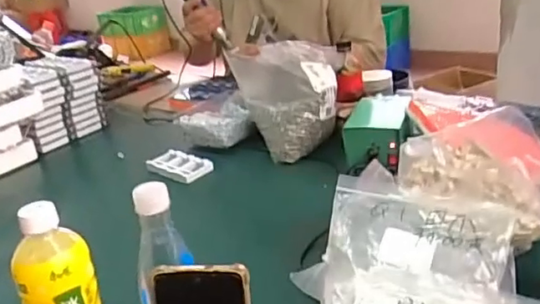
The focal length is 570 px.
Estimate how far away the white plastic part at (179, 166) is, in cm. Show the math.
Edge pixels: (145, 162), (214, 167)
Real span ~ 12.7 cm
Span in pixels = sqrt((214 - 145)**2 + (167 - 162)**2) = 69 px
Depth = focal length * real span / span in pixels = 570 * 12.7 / 69 = 104.9 cm
